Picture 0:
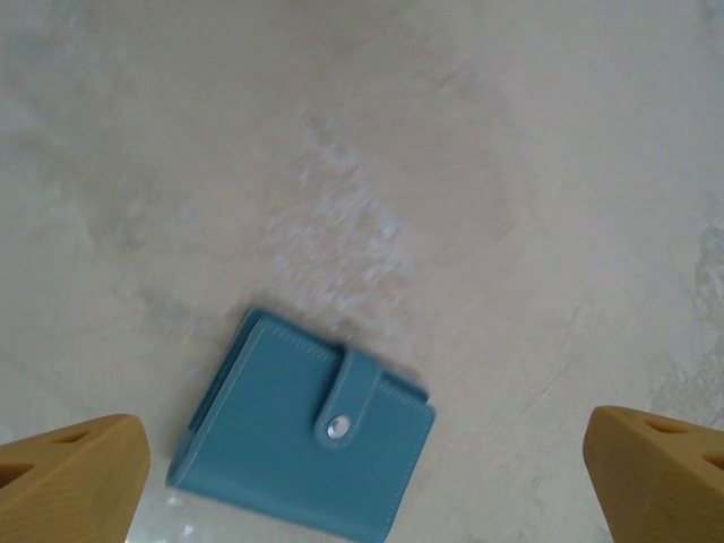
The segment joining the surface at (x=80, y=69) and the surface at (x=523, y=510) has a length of 33.0 cm.
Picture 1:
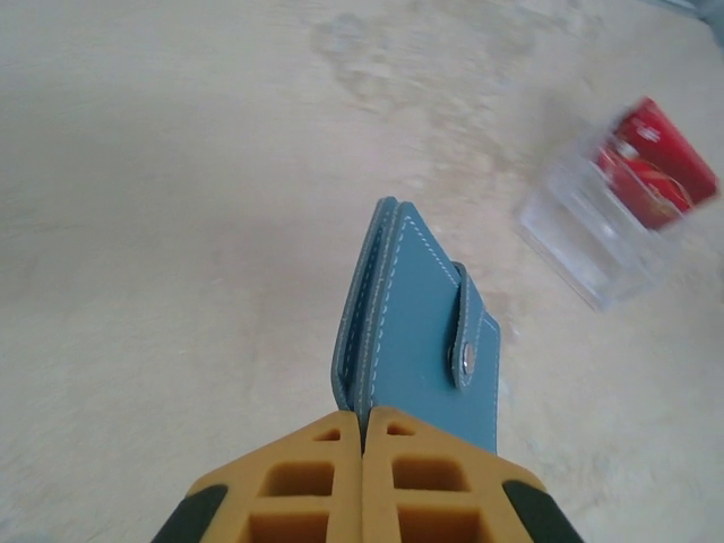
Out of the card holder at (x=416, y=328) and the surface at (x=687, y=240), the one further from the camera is the surface at (x=687, y=240).
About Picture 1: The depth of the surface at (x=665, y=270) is 42.4 cm.
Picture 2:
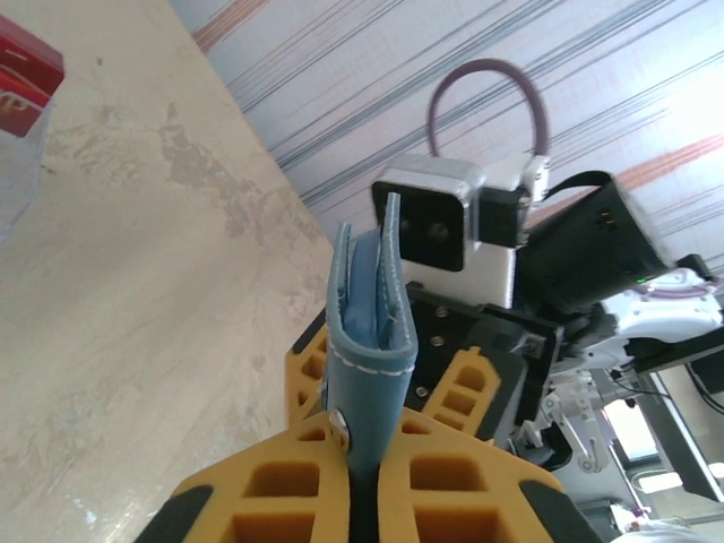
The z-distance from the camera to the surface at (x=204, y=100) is 58.2 cm.
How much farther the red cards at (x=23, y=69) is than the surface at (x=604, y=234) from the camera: 5.5 cm.
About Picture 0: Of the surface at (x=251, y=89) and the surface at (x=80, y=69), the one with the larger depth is the surface at (x=251, y=89).
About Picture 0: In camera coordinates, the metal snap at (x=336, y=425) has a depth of 19.2 cm.
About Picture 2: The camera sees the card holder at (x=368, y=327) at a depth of 7.9 cm.
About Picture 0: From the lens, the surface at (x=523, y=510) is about 27.8 cm away.
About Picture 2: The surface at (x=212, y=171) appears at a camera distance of 53.1 cm.
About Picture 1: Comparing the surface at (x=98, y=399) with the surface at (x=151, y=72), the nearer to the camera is the surface at (x=98, y=399).
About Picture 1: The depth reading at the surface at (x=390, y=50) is 33.3 cm.
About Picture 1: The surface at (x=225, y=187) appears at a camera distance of 24.6 cm.
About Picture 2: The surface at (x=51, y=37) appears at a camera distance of 39.8 cm.
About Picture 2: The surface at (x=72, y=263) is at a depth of 32.7 cm.
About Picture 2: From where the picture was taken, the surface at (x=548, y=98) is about 64.6 cm away.
